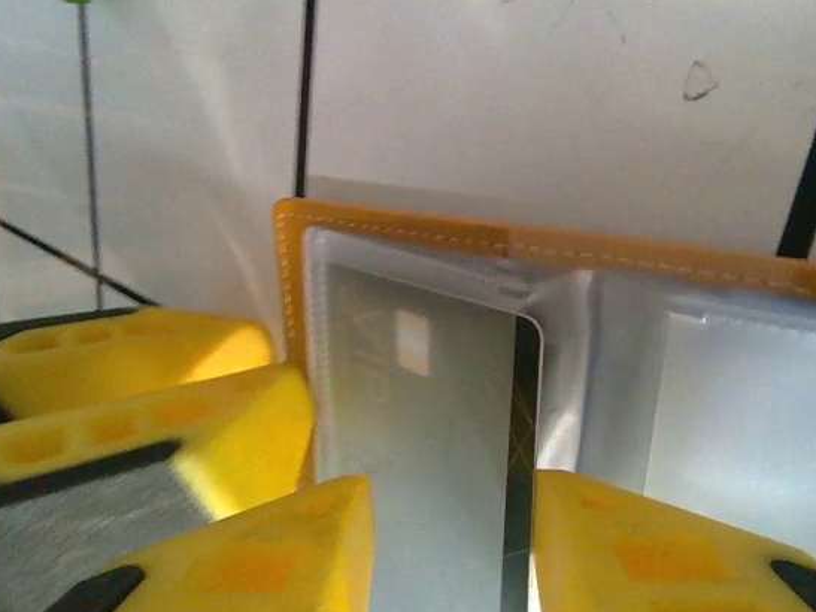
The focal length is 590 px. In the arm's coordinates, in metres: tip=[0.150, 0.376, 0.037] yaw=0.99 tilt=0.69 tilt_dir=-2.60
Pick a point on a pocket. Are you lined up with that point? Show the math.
Pocket: at (557, 312)
Spot straight below the gripper: (500, 467)
Offset right in the image: about 0.010 m
Offset up in the image: about 0.029 m
Image right, in the arm's axes = (cos(yaw), sin(yaw)) = (cos(0.99), sin(0.99)) = (0.549, 0.836)
Image up, in the arm's axes = (-sin(yaw), cos(yaw)) = (-0.836, 0.549)
Move = offset right * image right + offset up * image up = 0.010 * (0.549, 0.836) + 0.029 * (-0.836, 0.549) = (-0.019, 0.024) m
New position = tip + move = (0.150, 0.376) + (-0.019, 0.024) = (0.131, 0.400) m
Distance to move = sqrt((-0.019)^2 + 0.024^2) = 0.031 m
Lined up (within 0.02 m)? 0.031 >= 0.02, so no
